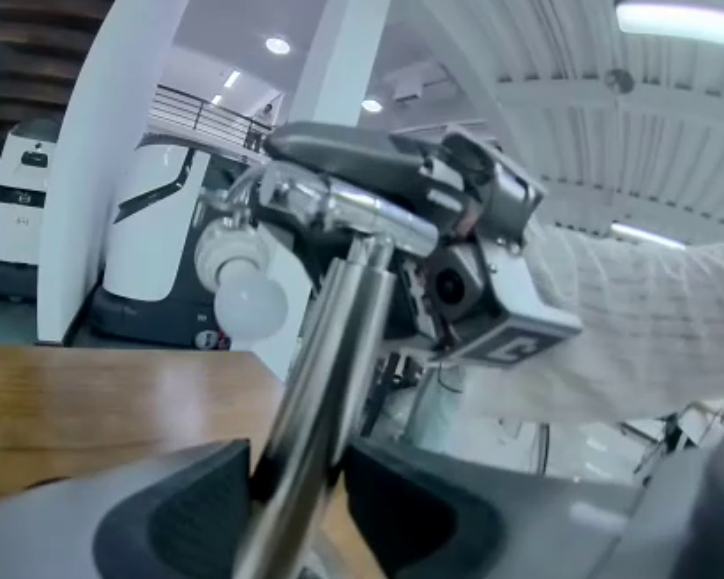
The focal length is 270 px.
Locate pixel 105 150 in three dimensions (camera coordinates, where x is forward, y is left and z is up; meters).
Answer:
(0.799, 1.134, 0.691)

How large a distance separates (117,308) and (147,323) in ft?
0.507

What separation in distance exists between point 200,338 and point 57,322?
0.625 meters

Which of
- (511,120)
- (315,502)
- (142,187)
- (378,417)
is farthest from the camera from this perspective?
(511,120)

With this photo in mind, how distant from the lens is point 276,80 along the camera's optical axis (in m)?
4.289

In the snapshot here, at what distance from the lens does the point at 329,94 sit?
2.833 ft

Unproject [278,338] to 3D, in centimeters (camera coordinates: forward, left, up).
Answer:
(97.0, 31.7, -18.7)

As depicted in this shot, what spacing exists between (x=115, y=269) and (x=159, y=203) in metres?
0.353

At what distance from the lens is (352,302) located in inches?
3.48

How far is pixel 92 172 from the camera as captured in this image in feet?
2.295

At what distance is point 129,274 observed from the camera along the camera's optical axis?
851 millimetres

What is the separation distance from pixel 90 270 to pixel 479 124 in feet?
20.076

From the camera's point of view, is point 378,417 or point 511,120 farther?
point 511,120

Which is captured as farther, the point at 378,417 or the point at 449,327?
the point at 378,417

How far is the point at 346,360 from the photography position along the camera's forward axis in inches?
3.40

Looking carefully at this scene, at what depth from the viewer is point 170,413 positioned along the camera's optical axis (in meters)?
0.219

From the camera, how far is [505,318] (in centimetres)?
12.3

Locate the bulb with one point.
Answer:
(249, 293)
